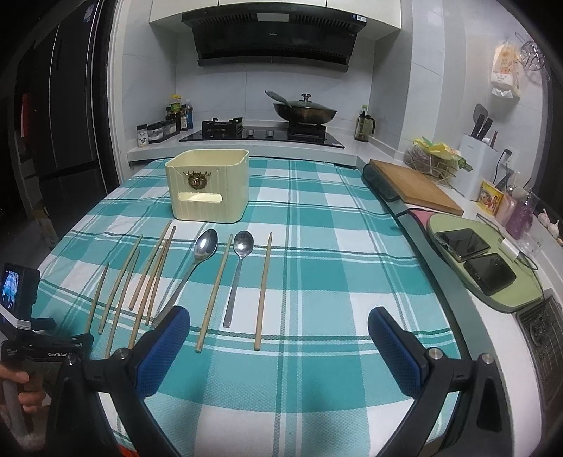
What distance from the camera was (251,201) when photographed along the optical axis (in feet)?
1.69

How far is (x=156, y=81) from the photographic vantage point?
797 millimetres

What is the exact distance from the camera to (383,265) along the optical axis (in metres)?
0.36

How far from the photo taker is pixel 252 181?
2.001ft

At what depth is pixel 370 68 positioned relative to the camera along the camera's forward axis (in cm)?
93.1

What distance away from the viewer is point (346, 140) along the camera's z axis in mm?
1066

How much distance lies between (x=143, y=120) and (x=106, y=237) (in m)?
0.82

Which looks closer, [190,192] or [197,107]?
[190,192]

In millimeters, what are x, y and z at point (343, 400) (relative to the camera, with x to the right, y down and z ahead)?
(72, 170, 181)

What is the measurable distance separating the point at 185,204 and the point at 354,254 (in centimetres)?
34.7

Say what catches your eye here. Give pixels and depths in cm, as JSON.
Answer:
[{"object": "lidded wok", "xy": [304, 110], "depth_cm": 83.3}, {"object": "cream plastic holder", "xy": [209, 186], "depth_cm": 38.3}, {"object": "smaller spoon", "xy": [238, 270], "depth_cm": 33.3}, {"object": "wooden cutting board", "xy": [415, 186], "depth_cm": 50.4}, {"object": "larger spoon", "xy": [205, 245], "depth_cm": 35.1}, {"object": "single chopstick", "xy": [214, 291], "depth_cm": 29.2}]

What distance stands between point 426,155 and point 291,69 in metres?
0.92

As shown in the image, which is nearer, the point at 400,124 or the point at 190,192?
the point at 190,192

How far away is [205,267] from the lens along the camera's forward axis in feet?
1.09

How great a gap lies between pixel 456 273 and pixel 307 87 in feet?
4.22

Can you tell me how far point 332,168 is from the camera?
29.70 inches

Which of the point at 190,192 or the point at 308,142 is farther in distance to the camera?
the point at 308,142

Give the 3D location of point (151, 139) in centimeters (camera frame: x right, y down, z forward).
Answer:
(-62.0, -51.2, 84.3)
